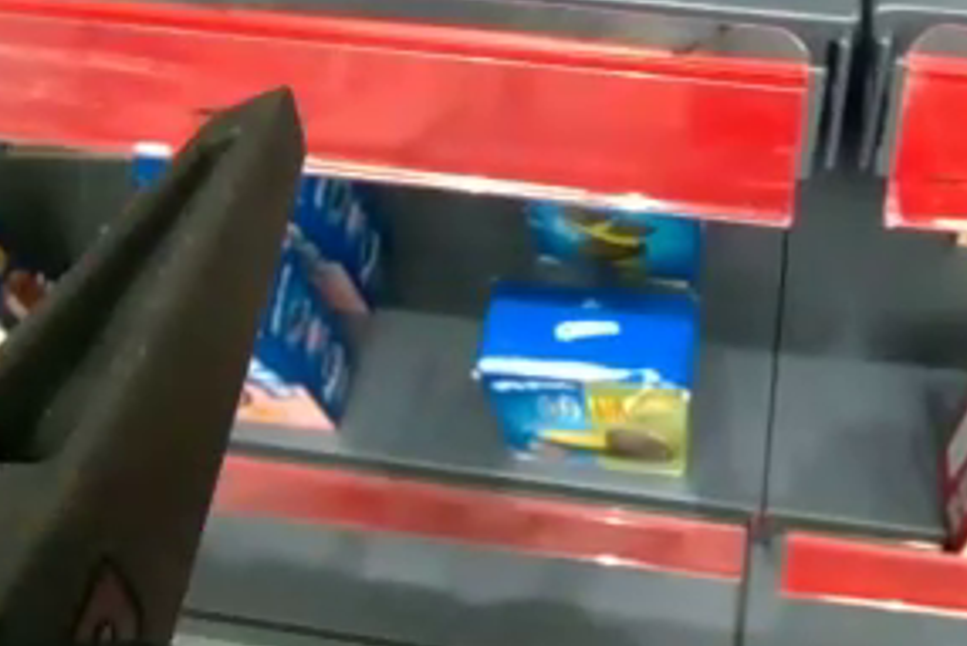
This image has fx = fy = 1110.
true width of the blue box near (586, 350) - 0.10 m
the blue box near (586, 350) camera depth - 0.50 m
